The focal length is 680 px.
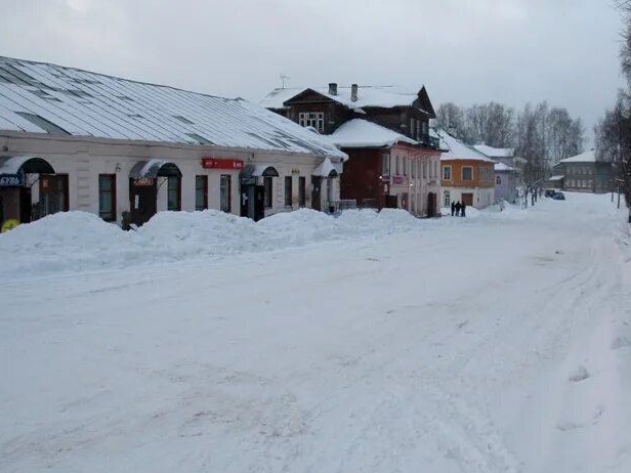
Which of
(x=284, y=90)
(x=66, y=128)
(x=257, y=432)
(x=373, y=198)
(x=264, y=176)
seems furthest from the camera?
(x=284, y=90)

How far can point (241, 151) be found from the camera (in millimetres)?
32318

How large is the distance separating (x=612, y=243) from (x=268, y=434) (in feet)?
82.7

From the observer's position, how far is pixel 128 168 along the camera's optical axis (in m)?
26.2

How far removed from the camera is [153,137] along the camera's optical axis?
27.0m

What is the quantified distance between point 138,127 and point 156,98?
6.65 meters

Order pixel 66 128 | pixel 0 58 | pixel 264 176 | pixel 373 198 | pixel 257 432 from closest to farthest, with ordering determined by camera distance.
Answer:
pixel 257 432 → pixel 66 128 → pixel 0 58 → pixel 264 176 → pixel 373 198

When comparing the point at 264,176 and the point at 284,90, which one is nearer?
the point at 264,176

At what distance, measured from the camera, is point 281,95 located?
5522 centimetres

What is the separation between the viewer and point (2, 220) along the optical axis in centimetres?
2169

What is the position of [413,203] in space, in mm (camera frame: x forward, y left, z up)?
(53790, -7758, 2633)

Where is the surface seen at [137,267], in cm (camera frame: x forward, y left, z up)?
(1607, 409, -72)

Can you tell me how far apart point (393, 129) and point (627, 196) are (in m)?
20.0

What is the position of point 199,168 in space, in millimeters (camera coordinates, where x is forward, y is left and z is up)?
(30004, 5007, 2945)

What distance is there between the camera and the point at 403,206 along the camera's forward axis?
51070mm

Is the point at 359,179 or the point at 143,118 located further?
the point at 359,179

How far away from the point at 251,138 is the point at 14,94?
12.3 m

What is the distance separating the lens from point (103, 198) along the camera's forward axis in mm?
25546

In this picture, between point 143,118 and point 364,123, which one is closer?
point 143,118

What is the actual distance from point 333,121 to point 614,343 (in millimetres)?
42696

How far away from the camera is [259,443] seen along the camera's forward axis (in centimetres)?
543

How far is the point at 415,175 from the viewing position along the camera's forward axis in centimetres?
5356

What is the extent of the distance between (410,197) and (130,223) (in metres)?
30.2
